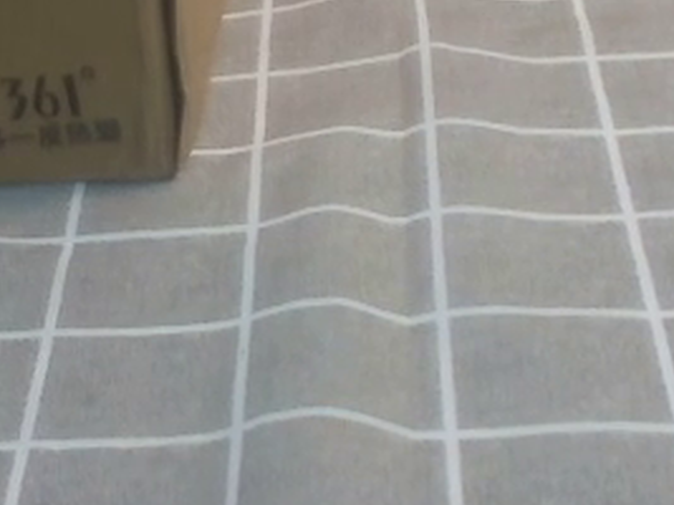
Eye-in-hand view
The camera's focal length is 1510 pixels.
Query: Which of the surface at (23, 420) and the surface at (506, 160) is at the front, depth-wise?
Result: the surface at (23, 420)
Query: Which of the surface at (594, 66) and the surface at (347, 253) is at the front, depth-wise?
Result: the surface at (347, 253)
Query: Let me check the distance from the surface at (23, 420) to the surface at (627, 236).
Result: 156 millimetres
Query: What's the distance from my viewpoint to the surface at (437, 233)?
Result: 387 millimetres
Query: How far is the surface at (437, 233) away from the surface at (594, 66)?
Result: 93 millimetres
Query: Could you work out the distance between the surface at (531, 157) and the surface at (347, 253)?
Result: 65 millimetres
